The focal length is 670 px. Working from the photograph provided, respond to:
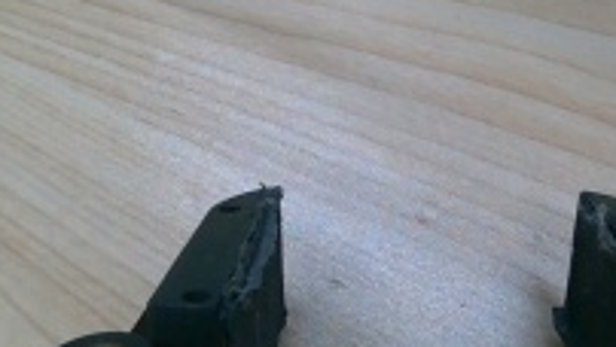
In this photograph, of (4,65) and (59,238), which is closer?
(59,238)

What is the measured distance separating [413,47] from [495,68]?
1.8 centimetres

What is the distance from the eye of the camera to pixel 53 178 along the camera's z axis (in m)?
0.128

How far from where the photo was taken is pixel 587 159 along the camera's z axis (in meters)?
0.121

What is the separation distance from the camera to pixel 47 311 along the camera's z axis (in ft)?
0.371

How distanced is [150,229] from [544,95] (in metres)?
0.080

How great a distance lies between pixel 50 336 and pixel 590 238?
0.085m

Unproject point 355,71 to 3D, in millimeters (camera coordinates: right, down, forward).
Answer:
(10, -21, 137)

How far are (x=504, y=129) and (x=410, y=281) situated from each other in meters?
0.037

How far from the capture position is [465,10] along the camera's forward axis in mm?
145

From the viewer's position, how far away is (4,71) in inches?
5.68

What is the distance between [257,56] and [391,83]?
2.9cm

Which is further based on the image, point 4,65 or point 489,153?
point 4,65

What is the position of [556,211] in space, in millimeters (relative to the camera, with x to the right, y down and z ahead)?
(45, 7, 115)

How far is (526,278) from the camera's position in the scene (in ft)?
0.357

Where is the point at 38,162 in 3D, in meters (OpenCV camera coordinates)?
(-0.050, -0.002, 0.130)

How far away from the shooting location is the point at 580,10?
142 millimetres

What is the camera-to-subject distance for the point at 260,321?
0.263 ft

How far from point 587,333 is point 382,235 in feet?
0.124

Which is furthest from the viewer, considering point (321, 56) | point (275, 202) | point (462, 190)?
point (321, 56)

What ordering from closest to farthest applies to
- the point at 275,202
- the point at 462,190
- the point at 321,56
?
1. the point at 275,202
2. the point at 462,190
3. the point at 321,56

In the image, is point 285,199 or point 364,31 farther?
point 364,31

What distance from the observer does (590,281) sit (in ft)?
0.275
